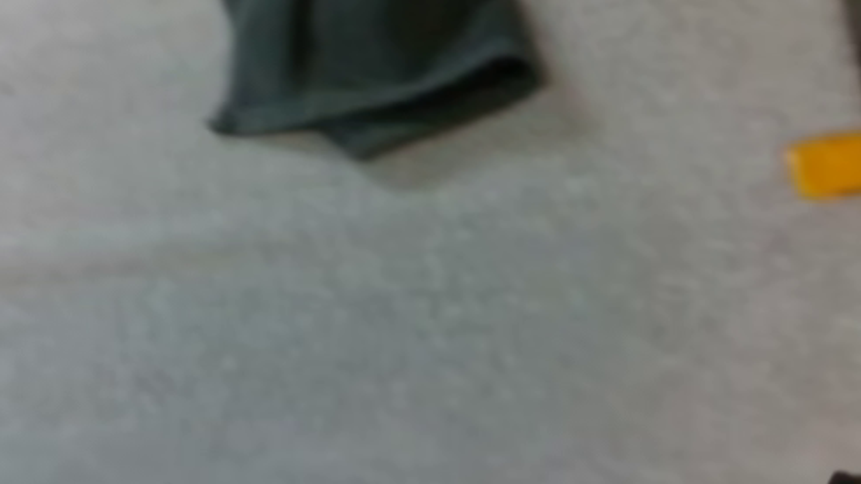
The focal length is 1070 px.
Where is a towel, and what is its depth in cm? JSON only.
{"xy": [376, 21], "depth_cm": 48.7}
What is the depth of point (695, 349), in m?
0.420
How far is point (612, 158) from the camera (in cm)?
46.7
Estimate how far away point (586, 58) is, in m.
0.494
